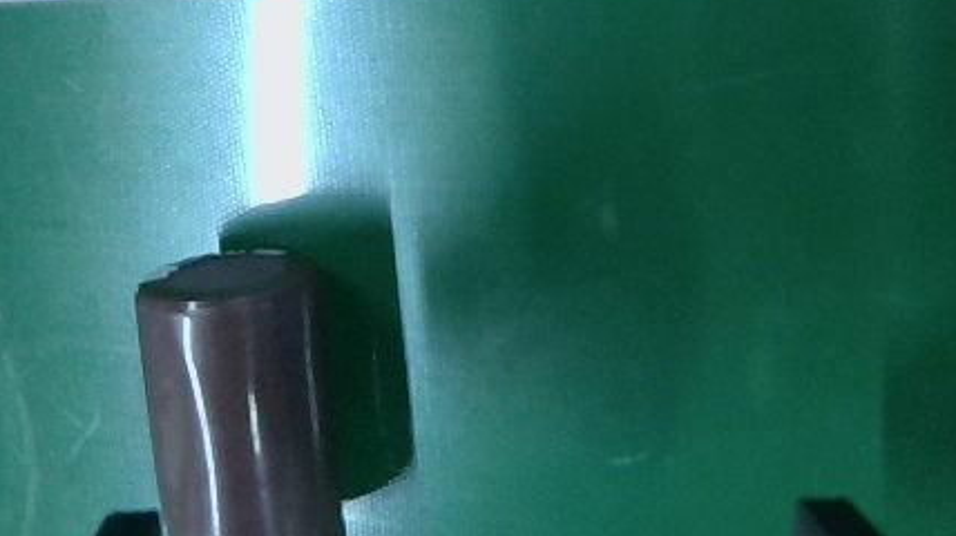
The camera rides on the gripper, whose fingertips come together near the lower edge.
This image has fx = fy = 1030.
lateral correction for the capacitor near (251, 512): left
